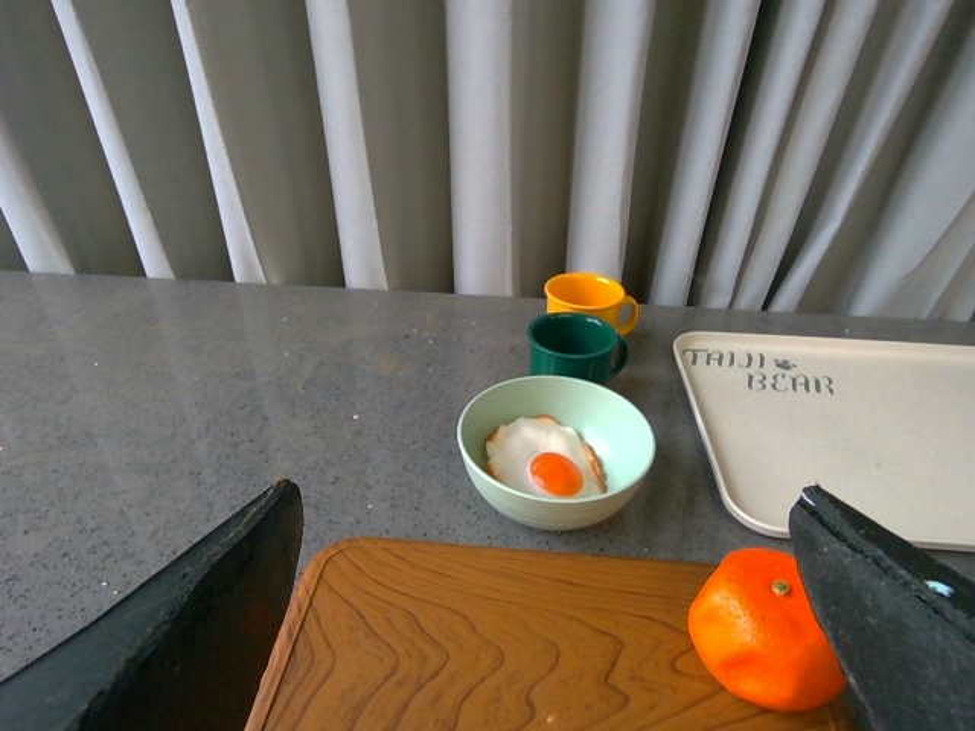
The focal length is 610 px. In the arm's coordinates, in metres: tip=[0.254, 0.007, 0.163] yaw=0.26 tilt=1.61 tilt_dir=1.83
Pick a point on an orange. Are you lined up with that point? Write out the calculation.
Orange: pixel (762, 634)
Spot straight below the gripper: below the image
Gap right in the image ≈ 0.120 m
Gap up in the image ≈ 0.104 m
Image right, in the arm's axes = (cos(yaw), sin(yaw)) = (cos(0.26), sin(0.26)) = (0.966, 0.257)
Image up, in the arm's axes = (-sin(yaw), cos(yaw)) = (-0.257, 0.966)
Move = gap right × image right + gap up × image up = 0.120 × (0.966, 0.257) + 0.104 × (-0.257, 0.966) = (0.089, 0.131) m
New position = tip + move = (0.254, 0.007) + (0.089, 0.131) = (0.343, 0.138) m
Distance to move = √(0.089² + 0.131²) = 0.158 m
Lined up (within 0.02 m)? 0.158 ≥ 0.02, so no
